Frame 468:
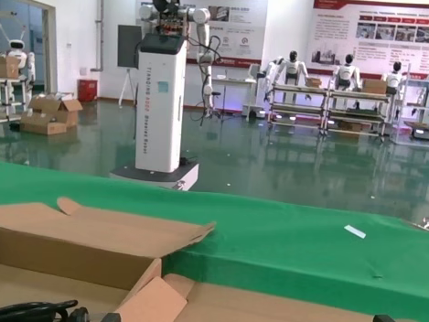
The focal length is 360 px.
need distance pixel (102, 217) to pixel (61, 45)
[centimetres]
roughly 650 centimetres
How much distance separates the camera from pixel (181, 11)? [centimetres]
roughly 251 centimetres
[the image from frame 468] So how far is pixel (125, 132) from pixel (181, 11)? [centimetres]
roughly 279 centimetres
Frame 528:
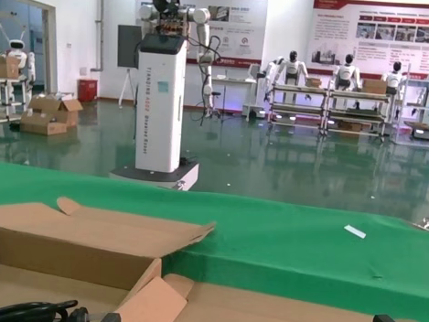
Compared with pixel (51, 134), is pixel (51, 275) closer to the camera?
yes
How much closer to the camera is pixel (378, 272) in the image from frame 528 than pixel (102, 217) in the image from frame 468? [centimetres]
13 centimetres
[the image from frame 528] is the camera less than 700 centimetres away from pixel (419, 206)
yes
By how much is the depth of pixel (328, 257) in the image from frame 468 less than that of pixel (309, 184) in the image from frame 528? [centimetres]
296 centimetres
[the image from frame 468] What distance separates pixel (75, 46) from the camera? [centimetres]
roughly 655 centimetres
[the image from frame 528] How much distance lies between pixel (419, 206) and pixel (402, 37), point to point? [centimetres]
roughly 398 centimetres
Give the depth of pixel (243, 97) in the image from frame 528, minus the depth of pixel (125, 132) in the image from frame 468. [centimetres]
143 centimetres
